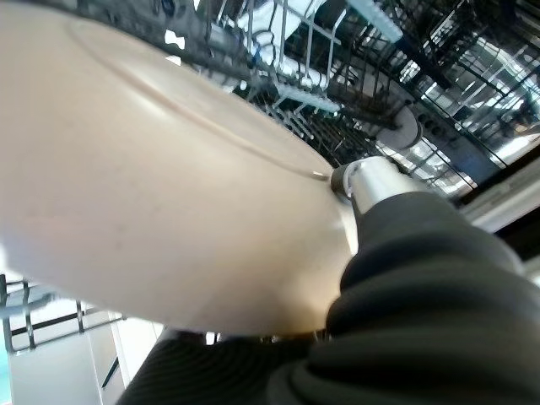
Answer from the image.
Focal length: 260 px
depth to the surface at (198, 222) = 0.078 m.
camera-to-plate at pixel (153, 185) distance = 0.076 m.
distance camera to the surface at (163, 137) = 0.082 m.
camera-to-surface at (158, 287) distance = 0.074 m.
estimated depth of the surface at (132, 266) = 0.073 m.
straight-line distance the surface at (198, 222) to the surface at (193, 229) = 0.003 m.
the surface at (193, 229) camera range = 0.077 m.
